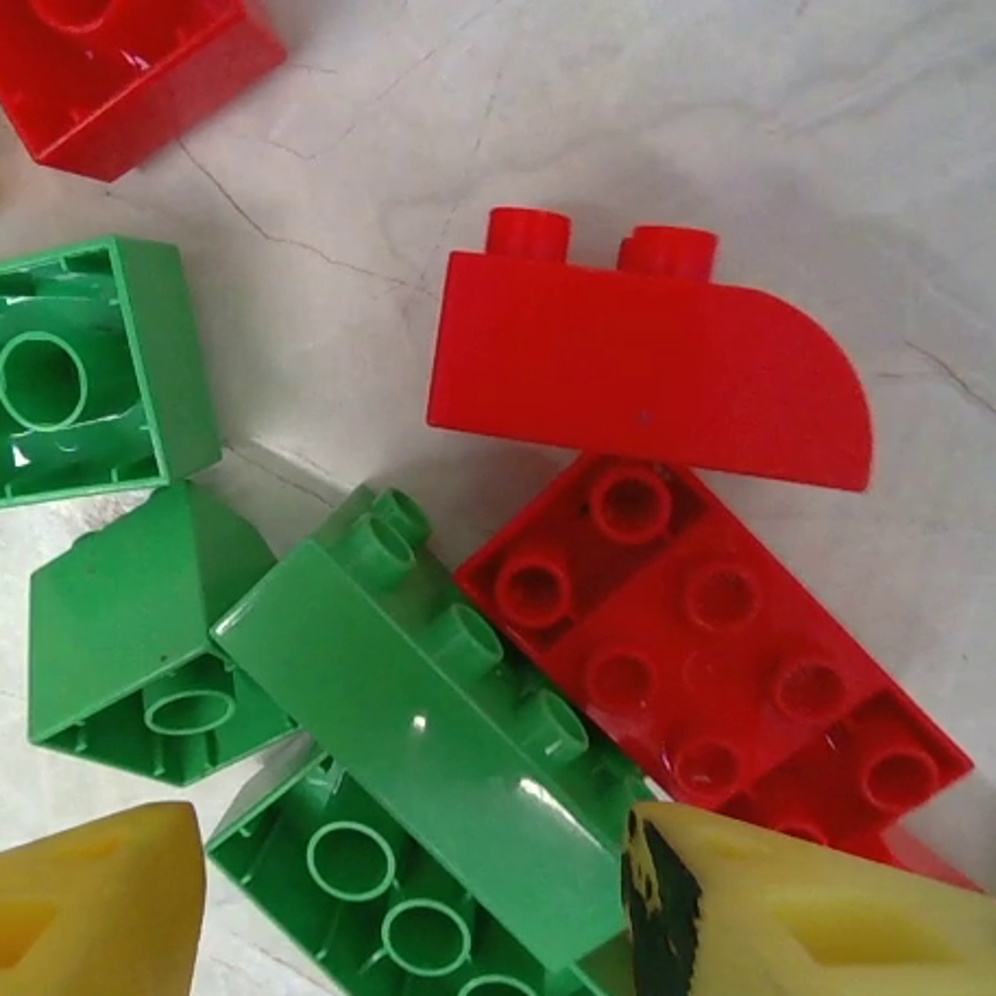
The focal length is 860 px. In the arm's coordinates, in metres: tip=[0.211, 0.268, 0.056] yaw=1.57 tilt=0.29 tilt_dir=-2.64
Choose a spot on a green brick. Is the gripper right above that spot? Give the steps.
Green brick: pixel (419, 707)
Spot straight below the gripper: (427, 782)
Error right in the picture ≈ -0.001 m
Error up in the picture ≈ 0.010 m
Picture right, in the arm's axes = (cos(yaw), sin(yaw)) = (cos(1.57), sin(1.57)) = (0.001, 1.000)
Picture up, in the arm's axes = (-sin(yaw), cos(yaw)) = (-1.000, 0.001)
Move = error right × picture right + error up × picture up = -0.001 × (0.001, 1.000) + 0.010 × (-1.000, 0.001) = (-0.010, -0.001) m
Goal = tip + move = (0.211, 0.268) + (-0.010, -0.001) = (0.201, 0.267) m
Distance to move = √((-0.010)² + (-0.001)²) = 0.010 m
Lined up (within 0.02 m)? 0.010 < 0.02, so yes
